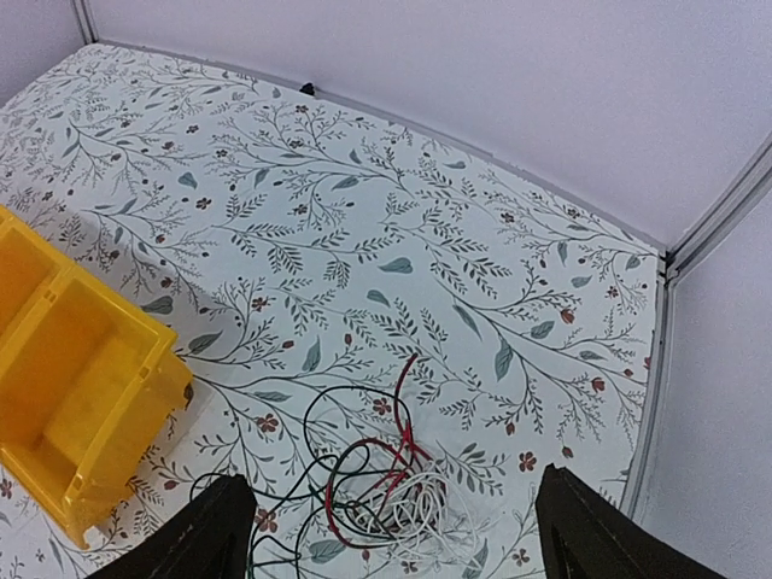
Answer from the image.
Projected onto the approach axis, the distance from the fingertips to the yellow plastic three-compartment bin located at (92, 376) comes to 6.5 inches.
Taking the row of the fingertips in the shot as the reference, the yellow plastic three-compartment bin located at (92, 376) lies above it.
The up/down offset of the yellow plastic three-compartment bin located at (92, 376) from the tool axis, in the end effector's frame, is 4.2 inches down.
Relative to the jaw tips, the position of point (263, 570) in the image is lower.
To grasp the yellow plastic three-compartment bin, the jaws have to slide left.
